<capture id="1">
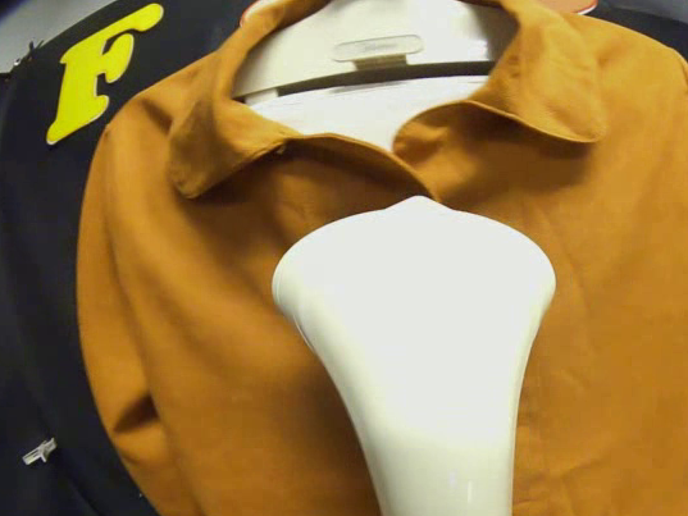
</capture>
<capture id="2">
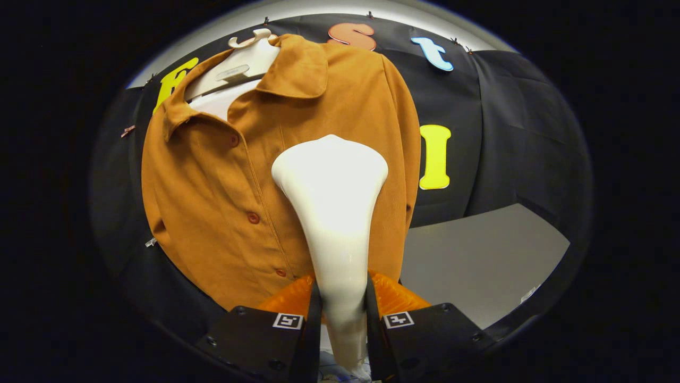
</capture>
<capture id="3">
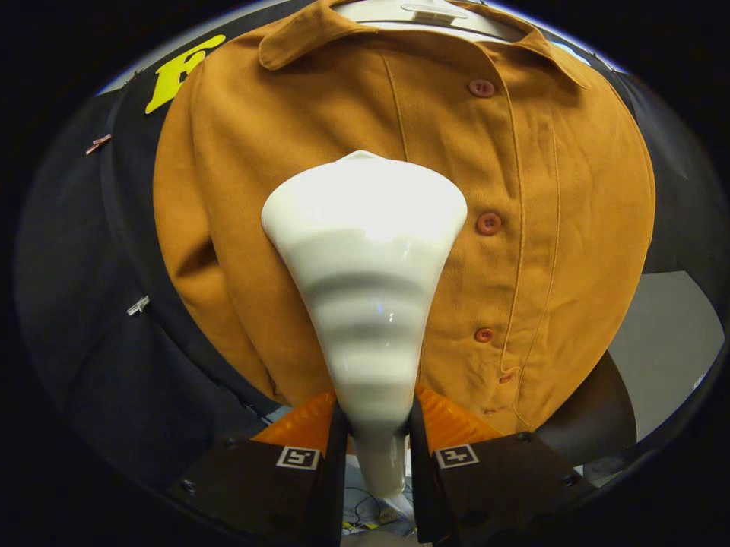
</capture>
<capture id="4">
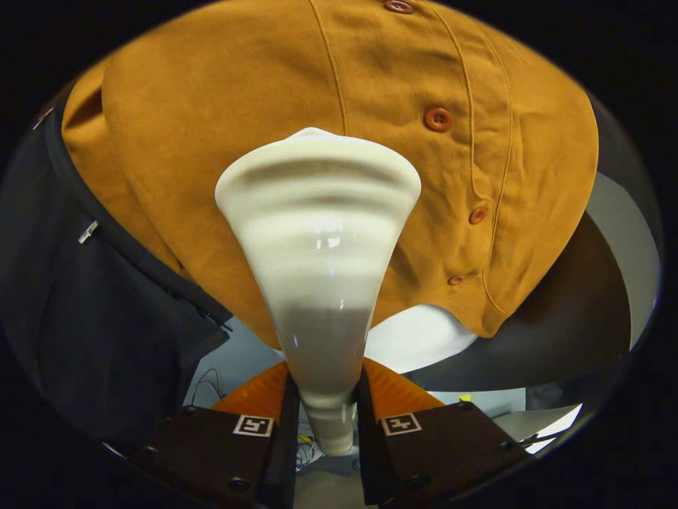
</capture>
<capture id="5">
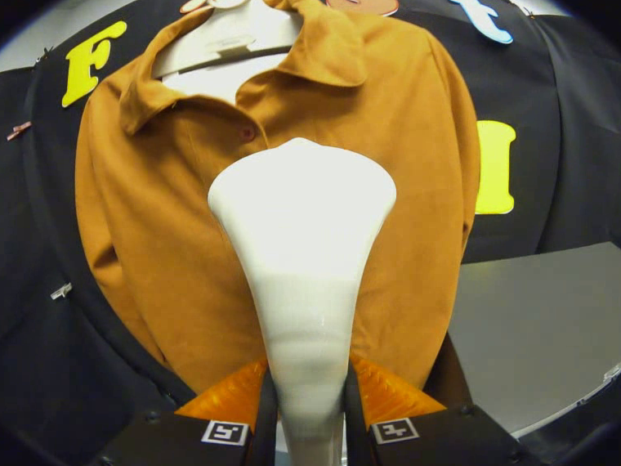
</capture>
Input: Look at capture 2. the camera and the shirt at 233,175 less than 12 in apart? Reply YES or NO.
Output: YES
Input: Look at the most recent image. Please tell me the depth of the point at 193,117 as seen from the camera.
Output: roughly 6.9 in
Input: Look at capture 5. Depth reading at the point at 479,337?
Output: roughly 9.9 in
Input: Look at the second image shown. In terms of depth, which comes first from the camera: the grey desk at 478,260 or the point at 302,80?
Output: the point at 302,80
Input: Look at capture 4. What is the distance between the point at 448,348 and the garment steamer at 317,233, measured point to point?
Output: roughly 11.6 in
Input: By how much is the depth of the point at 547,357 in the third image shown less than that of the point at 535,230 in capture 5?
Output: 22.2 in
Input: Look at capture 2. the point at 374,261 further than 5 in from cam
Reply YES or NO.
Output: YES
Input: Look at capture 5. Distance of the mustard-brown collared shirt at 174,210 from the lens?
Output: roughly 8.2 in
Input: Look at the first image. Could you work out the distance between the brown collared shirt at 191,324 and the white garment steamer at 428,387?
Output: roughly 6.1 in
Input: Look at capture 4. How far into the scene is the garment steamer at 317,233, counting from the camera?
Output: roughly 3.9 in
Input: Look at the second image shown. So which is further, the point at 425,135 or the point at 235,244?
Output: the point at 425,135
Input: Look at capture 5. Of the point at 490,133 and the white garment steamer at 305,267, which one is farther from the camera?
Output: the point at 490,133
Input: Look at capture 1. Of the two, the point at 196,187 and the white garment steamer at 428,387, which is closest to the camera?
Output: the white garment steamer at 428,387
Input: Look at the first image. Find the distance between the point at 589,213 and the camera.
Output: roughly 6.8 in
